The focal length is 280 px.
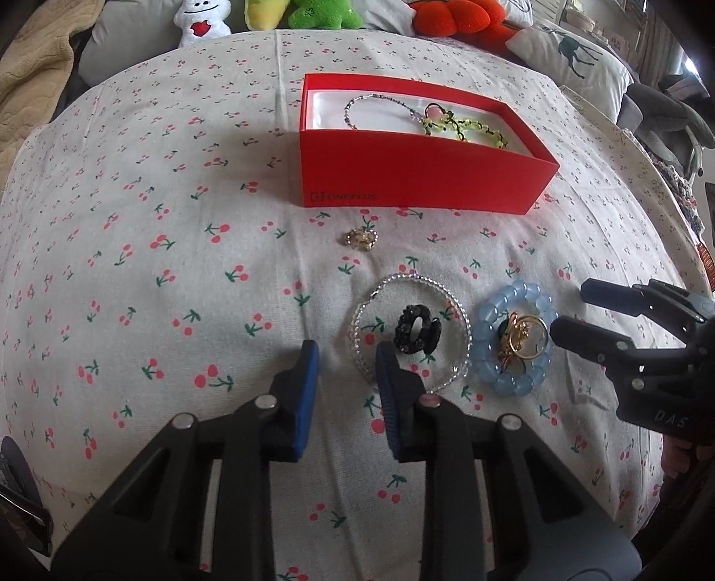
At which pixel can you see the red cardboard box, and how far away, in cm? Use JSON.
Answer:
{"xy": [420, 178], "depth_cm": 15.3}

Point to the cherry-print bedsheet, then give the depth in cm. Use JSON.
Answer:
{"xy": [156, 223], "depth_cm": 14.2}

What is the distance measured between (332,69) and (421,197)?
247mm

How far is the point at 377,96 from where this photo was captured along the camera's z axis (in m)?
0.17

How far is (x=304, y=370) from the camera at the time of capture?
0.09 m

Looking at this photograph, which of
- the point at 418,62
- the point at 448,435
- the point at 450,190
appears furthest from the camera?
the point at 418,62

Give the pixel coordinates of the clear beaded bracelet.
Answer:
(468, 328)

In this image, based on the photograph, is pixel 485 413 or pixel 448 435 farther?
pixel 485 413

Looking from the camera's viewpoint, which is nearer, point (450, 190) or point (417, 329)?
point (417, 329)

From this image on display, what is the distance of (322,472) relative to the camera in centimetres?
9.1

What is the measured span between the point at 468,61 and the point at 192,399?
0.61 m

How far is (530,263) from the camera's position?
0.16m

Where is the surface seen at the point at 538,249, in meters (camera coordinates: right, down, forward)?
(0.138, -0.023, 0.161)

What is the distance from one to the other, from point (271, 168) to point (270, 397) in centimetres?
15.6

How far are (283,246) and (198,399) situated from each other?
0.294 feet

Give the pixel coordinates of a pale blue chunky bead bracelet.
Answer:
(513, 334)

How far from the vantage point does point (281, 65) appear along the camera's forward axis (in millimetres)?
265

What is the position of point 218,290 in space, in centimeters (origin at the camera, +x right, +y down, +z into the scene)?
(-6.3, 0.4, 12.6)

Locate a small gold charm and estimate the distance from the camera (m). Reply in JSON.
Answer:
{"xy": [361, 238], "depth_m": 0.156}

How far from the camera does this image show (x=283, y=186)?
171mm

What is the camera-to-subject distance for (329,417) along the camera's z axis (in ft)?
0.34

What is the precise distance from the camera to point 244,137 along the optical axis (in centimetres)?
19.1
